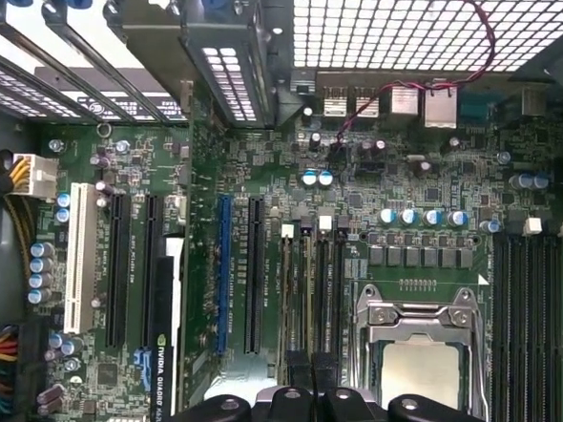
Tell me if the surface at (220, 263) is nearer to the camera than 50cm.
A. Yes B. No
A
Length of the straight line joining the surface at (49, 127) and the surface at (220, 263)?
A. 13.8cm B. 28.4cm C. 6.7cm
A
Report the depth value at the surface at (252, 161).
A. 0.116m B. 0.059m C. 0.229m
C
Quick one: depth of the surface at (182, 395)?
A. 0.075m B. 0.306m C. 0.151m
C
